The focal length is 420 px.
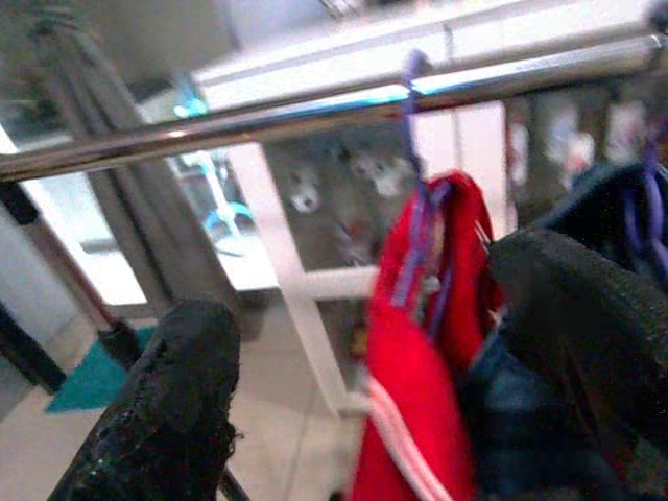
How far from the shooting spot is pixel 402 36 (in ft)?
1.62

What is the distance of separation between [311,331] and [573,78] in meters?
0.74

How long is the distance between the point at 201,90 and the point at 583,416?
629 mm

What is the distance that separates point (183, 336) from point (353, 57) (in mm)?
511

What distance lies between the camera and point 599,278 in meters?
0.07

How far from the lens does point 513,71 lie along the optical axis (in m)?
0.18

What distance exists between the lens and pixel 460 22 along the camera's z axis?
1.552 ft

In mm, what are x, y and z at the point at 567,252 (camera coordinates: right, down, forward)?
(45, 1, 81)

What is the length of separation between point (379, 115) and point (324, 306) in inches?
25.93

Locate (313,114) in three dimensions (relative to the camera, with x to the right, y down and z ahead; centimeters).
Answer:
(-1.1, -7.0, 22.5)

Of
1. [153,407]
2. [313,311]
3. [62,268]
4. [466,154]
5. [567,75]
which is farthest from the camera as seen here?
[313,311]

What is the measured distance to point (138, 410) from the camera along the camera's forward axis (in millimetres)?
64

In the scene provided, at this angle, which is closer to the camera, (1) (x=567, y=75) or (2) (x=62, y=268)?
(1) (x=567, y=75)

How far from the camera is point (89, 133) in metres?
0.89

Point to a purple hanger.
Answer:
(419, 227)

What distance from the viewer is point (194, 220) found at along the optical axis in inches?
43.40

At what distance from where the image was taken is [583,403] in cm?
7.7
